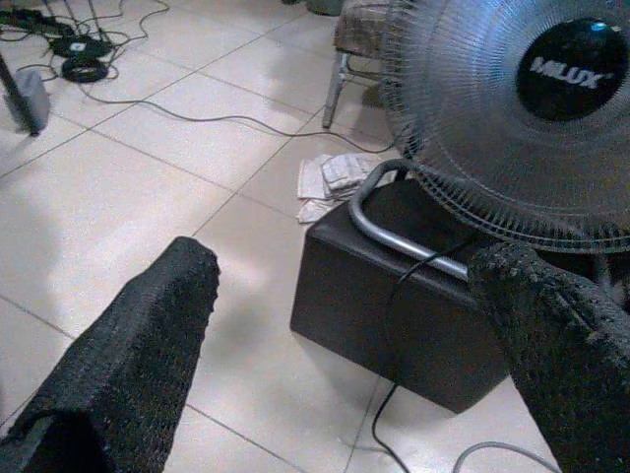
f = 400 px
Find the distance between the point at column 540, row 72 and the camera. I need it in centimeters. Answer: 41.3 cm
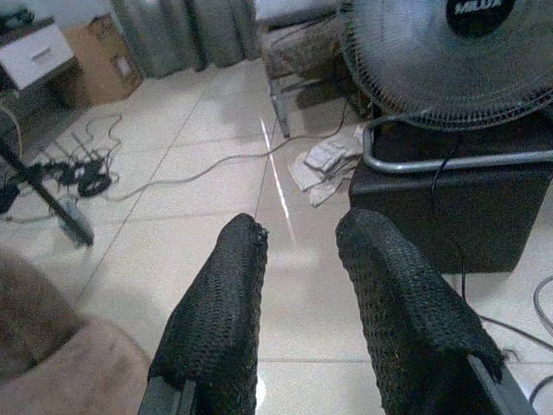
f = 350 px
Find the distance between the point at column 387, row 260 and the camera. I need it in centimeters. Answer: 7.0 cm
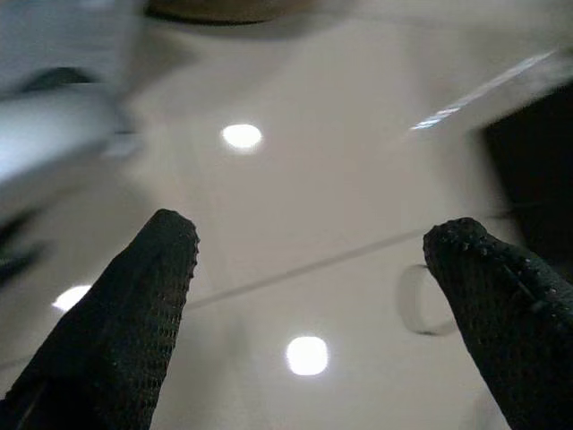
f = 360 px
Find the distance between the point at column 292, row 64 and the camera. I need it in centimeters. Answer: 79.9 cm
